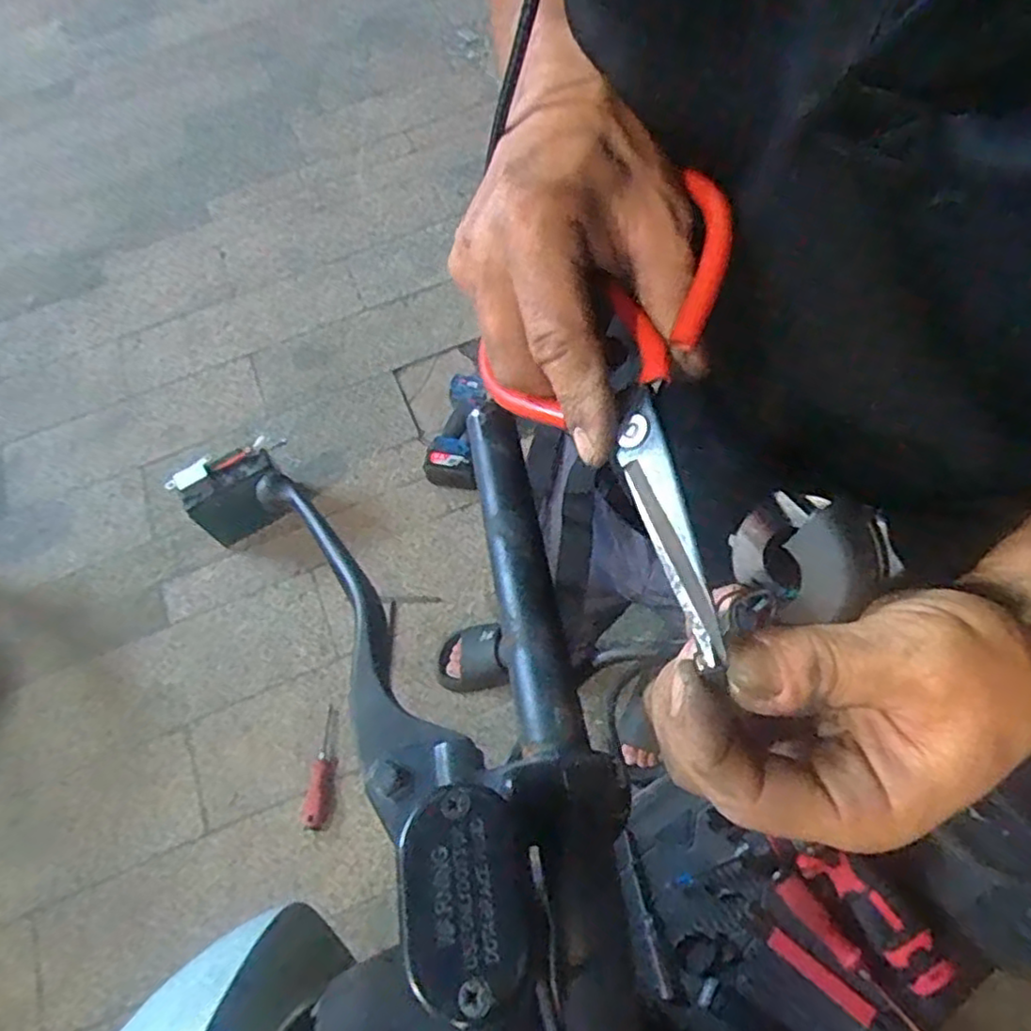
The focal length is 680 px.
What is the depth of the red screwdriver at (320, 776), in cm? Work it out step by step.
Opposite edges: (336, 710), (308, 831)
True span across the view ≈ 21.0 cm
Span in pixels = √((336 − 308)² + (831 − 710)²) = 124 px
Distance = focal length × true span ÷ span in pixels = 680 × 21.0 ÷ 124 = 115.2 cm
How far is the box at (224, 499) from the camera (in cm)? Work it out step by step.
Opposite edges: (166, 490), (263, 436)
True span across the view ≈ 21.0 cm
Span in pixels = √((263 − 166)² + (490 − 436)²) = 111 px
Distance = focal length × true span ÷ span in pixels = 680 × 21.0 ÷ 111 = 128.6 cm
